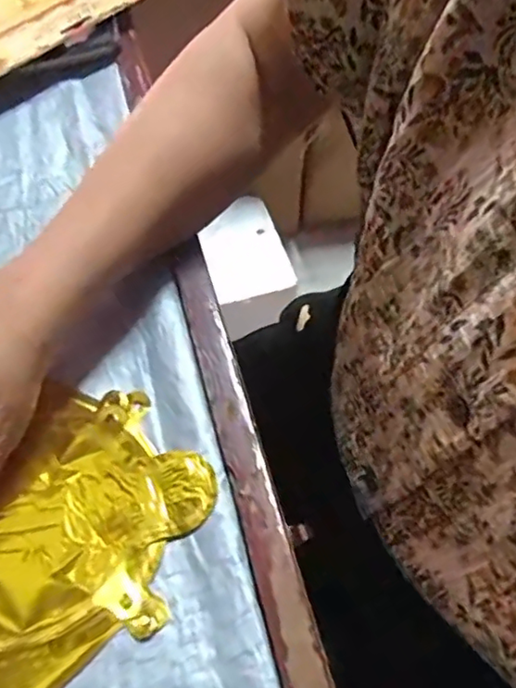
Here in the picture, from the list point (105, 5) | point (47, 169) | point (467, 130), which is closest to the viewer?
point (467, 130)

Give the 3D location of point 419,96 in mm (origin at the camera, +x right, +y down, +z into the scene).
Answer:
(65, -99, 248)

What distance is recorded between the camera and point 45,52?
454mm

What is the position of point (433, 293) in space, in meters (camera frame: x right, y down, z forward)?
(0.072, -0.020, 0.250)

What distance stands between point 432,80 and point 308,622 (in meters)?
0.23

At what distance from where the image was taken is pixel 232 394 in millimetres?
313

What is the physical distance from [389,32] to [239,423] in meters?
0.19

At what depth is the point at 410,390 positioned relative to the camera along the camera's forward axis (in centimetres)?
27.0

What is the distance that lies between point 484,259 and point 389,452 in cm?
11.9

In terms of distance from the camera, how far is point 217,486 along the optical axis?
0.29 m

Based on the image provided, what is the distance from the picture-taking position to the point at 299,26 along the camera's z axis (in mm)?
309

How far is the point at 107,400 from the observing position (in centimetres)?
32.2

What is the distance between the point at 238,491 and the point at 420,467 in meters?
0.09

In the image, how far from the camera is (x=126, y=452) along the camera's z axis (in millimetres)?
310

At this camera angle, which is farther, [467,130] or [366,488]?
[366,488]

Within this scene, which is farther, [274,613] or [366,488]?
[366,488]

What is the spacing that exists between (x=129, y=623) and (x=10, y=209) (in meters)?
0.28

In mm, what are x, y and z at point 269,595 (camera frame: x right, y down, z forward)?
(5, 114, 264)

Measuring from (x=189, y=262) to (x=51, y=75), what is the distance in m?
0.21

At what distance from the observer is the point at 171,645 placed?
26.4cm

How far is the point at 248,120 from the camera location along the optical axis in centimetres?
34.6

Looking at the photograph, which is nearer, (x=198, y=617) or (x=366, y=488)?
(x=198, y=617)

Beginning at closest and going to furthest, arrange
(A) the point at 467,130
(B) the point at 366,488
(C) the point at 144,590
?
(A) the point at 467,130, (C) the point at 144,590, (B) the point at 366,488
